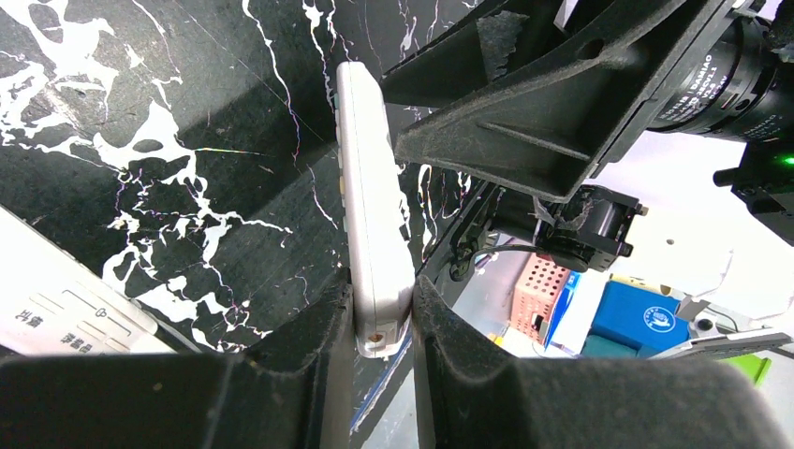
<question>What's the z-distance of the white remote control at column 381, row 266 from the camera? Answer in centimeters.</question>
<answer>12.3 centimeters</answer>
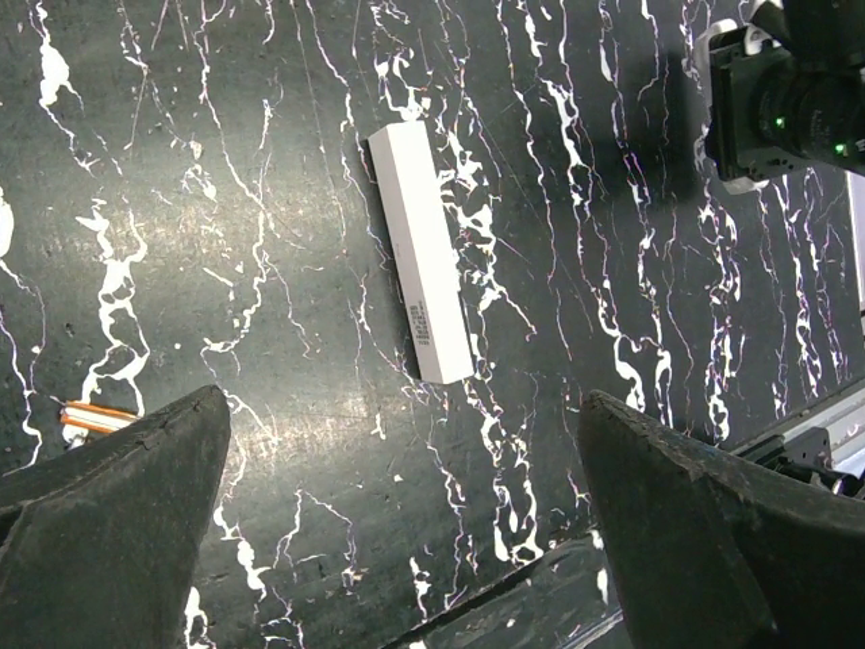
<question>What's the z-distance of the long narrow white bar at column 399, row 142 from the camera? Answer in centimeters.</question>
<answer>32.5 centimeters</answer>
